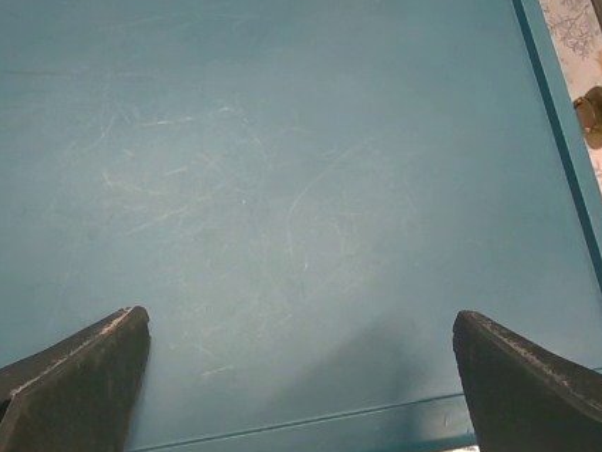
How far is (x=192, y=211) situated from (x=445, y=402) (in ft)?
0.308

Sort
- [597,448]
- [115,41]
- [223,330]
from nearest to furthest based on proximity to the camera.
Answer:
[597,448] < [223,330] < [115,41]

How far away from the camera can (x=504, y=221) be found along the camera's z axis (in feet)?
0.606

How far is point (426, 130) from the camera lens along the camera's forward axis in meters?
0.191

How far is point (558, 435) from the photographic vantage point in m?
0.087

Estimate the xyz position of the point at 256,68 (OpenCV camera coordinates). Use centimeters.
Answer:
(-1.5, -5.2, 18.8)

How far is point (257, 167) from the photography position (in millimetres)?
176

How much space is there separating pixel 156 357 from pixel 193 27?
0.356 feet

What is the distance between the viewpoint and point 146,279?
159mm

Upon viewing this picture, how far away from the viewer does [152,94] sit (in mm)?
178

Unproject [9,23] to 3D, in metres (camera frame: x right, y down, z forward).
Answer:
(-0.092, -0.064, 0.179)

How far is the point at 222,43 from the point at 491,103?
96 mm

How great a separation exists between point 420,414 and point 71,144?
13.1cm

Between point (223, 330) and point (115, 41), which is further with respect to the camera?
point (115, 41)

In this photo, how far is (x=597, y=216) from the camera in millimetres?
189

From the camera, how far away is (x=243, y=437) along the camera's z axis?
0.148m

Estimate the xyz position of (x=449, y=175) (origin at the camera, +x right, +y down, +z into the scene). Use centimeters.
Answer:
(5.0, -1.7, 18.7)

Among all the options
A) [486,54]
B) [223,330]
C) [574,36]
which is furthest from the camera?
[574,36]

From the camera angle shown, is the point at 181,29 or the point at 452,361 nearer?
the point at 452,361

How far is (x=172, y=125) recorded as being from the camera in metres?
0.176

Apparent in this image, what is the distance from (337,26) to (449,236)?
8.3 cm

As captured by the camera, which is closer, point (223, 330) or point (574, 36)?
point (223, 330)
